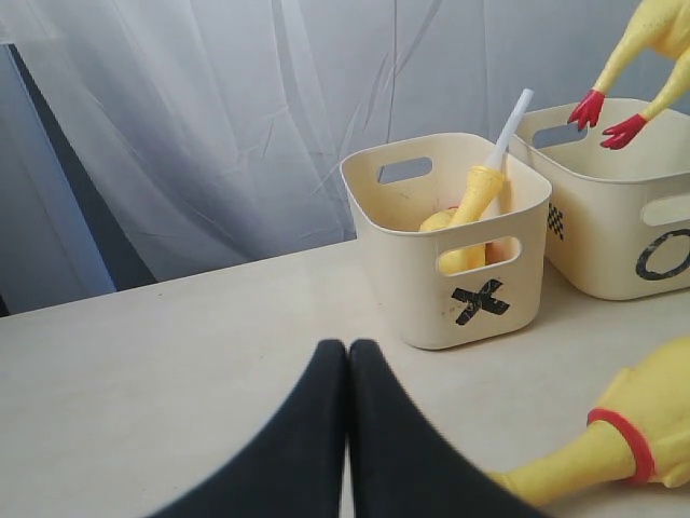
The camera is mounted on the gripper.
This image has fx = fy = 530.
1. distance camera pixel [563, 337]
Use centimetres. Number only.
53.2
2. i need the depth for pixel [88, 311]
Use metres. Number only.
0.727
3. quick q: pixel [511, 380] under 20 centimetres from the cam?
No.
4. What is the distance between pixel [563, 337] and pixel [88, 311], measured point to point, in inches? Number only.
23.5
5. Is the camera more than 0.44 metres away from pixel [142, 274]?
Yes.
